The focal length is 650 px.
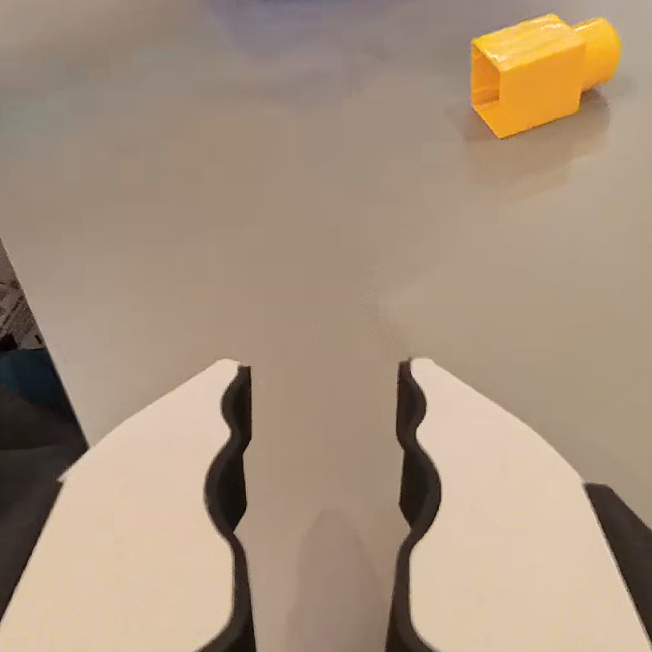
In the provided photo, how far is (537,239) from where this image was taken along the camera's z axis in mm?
258

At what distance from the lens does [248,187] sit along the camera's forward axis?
1.043ft

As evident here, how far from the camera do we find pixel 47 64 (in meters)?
0.453

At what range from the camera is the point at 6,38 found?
19.56 inches

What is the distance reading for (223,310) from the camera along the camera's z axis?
0.265 metres

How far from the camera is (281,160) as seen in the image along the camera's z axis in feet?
1.075

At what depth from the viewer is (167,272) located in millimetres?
289

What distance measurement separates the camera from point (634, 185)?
0.878 ft

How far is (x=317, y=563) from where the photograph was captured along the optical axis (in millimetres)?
184
